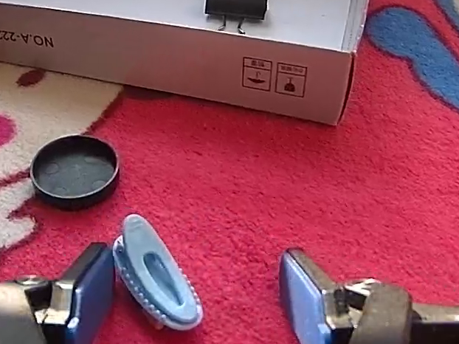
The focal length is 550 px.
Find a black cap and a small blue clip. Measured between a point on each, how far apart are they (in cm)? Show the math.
Black cap: pixel (75, 171), depth ≈ 20.4 cm
Small blue clip: pixel (156, 282), depth ≈ 15.1 cm
Offset across the image ≈ 4.4 cm
Depth offset = 20.4 − 15.1 = 5.3 cm
Distance = √(offset across the image² + depth offset²) = √(4.4² + 5.3²) = 6.9 cm
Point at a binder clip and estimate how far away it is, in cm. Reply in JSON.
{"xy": [235, 1], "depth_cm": 29.0}
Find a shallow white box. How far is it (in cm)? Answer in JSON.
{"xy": [282, 79], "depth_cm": 21.7}
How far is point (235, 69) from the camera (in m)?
0.222
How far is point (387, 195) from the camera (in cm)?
19.5
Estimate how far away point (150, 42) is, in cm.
22.7
